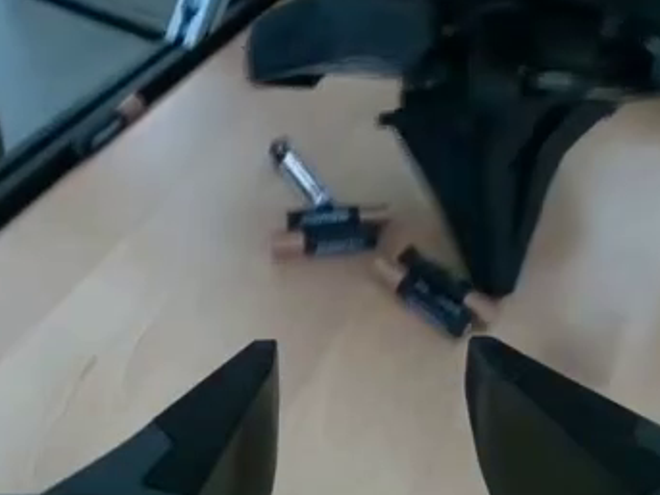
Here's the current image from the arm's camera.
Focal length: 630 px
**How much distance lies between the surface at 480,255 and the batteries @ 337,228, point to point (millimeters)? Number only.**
57

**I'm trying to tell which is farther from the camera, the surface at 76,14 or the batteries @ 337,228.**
surface at 76,14

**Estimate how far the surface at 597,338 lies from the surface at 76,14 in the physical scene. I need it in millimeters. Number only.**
1953

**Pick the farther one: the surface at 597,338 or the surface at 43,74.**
surface at 43,74

